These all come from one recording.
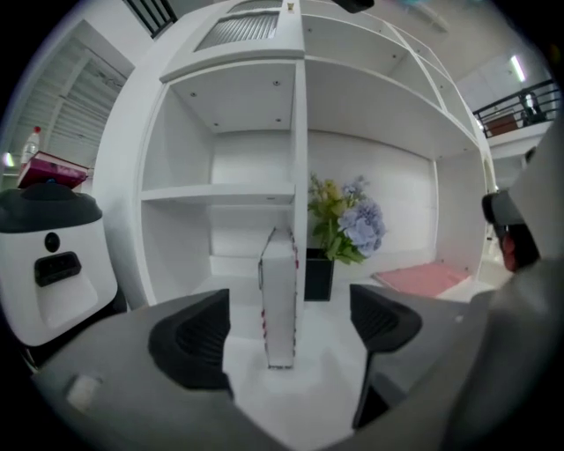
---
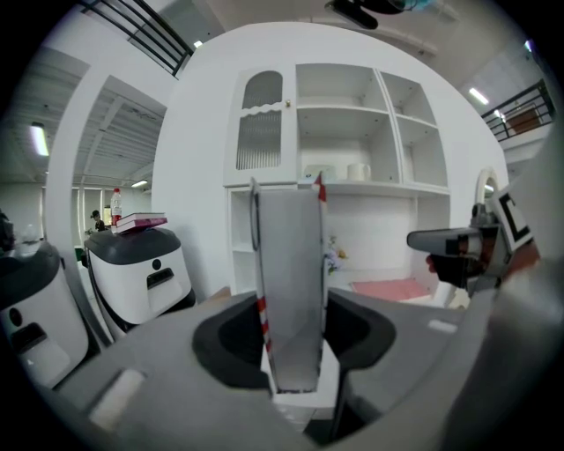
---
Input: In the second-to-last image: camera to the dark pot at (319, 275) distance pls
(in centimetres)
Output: ~30 centimetres
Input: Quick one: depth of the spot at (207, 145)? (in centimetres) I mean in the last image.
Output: ~79 centimetres
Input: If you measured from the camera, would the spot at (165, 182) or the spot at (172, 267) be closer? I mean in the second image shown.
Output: the spot at (172, 267)
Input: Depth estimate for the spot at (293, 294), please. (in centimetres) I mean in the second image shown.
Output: ~9 centimetres
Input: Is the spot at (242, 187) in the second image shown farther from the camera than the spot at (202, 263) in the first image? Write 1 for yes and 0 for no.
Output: 1
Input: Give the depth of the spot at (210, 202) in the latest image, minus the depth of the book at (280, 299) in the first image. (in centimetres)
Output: 69 centimetres
